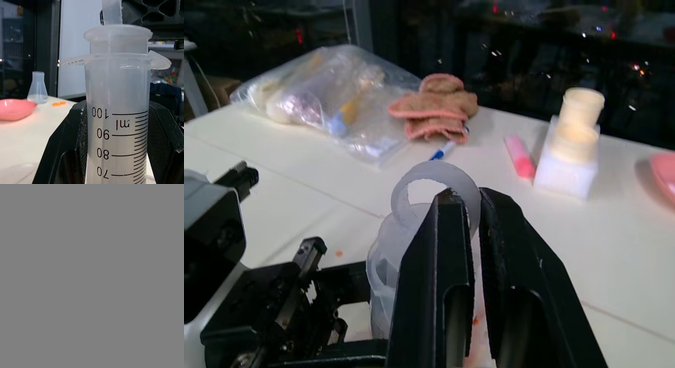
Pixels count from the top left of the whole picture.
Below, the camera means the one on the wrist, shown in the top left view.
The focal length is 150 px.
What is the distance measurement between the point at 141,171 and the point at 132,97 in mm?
43

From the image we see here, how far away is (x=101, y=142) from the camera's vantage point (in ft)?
0.253

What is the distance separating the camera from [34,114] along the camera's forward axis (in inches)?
22.79

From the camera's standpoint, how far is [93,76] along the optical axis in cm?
7.7

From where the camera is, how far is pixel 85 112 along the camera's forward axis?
85mm

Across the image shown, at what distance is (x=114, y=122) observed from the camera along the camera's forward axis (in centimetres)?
7.3

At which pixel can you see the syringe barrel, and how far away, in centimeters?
[118,114], 7.3 centimeters

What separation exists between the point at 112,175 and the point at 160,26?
0.078 m

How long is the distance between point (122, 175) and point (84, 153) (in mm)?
25

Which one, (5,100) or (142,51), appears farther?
(5,100)

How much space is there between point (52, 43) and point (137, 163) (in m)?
0.997

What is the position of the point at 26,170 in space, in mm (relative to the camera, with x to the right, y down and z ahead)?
(-119, 144, 280)

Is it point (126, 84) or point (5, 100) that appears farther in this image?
point (5, 100)

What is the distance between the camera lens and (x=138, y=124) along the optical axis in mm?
74

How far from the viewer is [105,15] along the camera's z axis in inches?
2.84

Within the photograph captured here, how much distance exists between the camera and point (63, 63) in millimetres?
87

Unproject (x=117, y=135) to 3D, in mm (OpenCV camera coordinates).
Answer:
(12, 22, 74)
